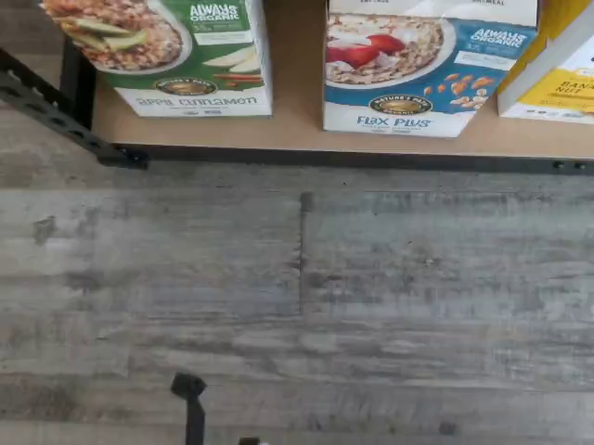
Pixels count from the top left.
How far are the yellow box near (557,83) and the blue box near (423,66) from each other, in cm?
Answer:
12.2 cm
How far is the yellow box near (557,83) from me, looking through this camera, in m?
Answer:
0.433 m
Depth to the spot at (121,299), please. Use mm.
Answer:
603 mm
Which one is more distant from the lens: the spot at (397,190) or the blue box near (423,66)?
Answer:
the spot at (397,190)
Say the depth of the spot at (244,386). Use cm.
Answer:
59.0 cm
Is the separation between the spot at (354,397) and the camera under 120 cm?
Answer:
yep
